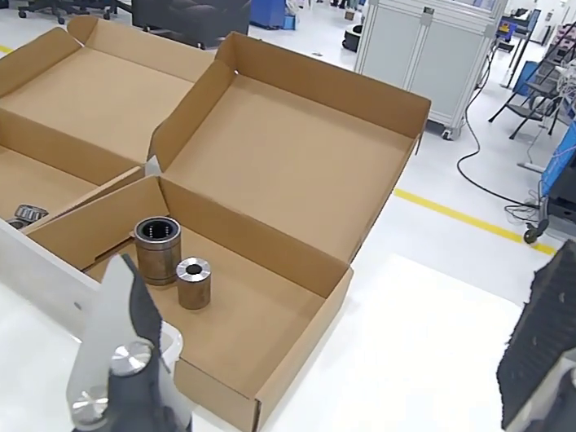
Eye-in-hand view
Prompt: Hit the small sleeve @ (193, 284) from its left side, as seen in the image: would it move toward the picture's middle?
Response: yes

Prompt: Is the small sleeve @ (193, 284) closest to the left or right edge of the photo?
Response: left

